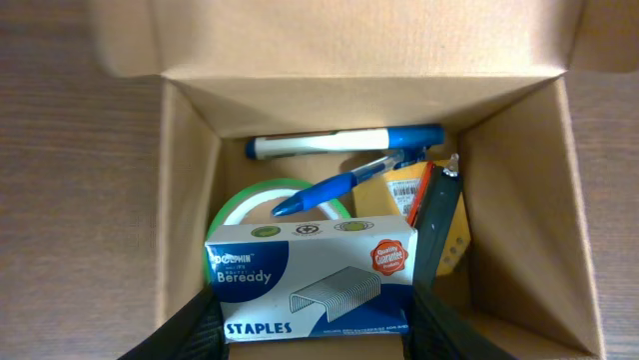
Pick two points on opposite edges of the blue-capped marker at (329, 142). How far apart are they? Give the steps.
Physical size ≈ 13.9 cm
Edges: (245, 149), (443, 134)
Apparent size = sqrt((443 - 245)^2 + (149 - 134)^2) = 199 px
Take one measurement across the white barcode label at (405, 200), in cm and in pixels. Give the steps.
Physical size ≈ 2.4 cm
Edges: (403, 180), (407, 214)
Apparent size = sqrt((407 - 403)^2 + (214 - 180)^2) = 34 px
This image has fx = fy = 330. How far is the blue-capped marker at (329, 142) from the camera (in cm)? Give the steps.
Distance = focal length * physical size / apparent size = 330 * 13.9 / 199 = 23.1 cm
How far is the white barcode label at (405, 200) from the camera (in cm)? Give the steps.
Distance = focal length * physical size / apparent size = 330 * 2.4 / 34 = 23.3 cm
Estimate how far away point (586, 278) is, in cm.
14.4
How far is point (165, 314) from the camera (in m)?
0.131
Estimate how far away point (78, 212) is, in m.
0.232
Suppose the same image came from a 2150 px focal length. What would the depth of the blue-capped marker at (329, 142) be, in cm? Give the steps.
Distance = focal length * physical size / apparent size = 2150 * 13.9 / 199 = 150.2 cm
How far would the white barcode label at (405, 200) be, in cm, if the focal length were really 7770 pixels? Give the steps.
Distance = focal length * physical size / apparent size = 7770 * 2.4 / 34 = 548.5 cm
